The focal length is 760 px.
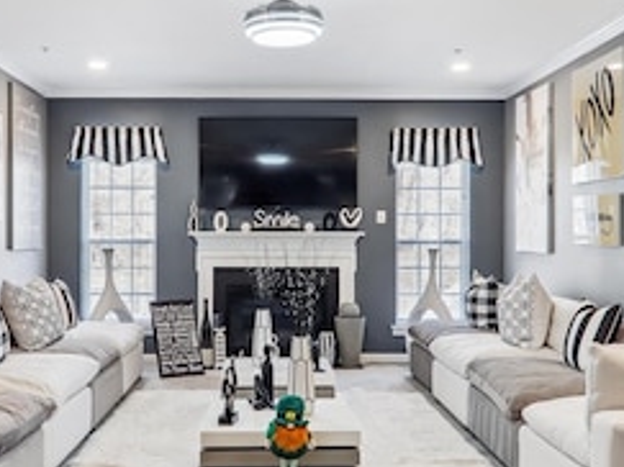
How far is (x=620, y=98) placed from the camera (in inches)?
203

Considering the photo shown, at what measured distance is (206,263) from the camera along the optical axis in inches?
292

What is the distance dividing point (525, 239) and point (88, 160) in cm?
431

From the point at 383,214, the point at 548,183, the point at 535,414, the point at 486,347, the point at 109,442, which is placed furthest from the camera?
the point at 383,214

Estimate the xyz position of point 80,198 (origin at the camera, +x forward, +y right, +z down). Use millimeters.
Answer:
(7653, -2369, -352)

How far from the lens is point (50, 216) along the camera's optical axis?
24.8 feet

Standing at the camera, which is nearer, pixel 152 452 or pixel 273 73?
pixel 152 452

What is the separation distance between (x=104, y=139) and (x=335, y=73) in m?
2.42

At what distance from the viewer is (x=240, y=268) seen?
7.42 meters

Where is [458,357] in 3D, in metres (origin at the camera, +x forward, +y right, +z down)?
(5.29, 0.99, 0.86)

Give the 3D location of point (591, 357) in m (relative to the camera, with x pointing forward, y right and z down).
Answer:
(3.06, 1.09, 0.49)

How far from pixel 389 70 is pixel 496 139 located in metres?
1.72

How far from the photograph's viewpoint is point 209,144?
7.49 metres

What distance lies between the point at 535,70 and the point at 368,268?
2461 mm

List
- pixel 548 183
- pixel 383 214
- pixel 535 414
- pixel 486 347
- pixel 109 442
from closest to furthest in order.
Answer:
pixel 535 414 → pixel 109 442 → pixel 486 347 → pixel 548 183 → pixel 383 214

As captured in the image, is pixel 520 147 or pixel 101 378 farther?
pixel 520 147

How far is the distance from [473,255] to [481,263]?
109 mm

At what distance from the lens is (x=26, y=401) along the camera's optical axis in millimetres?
3572

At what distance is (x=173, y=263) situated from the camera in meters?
7.62

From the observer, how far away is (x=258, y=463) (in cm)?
378

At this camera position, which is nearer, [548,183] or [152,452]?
[152,452]

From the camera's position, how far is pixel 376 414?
5.37 meters

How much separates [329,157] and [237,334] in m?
1.97
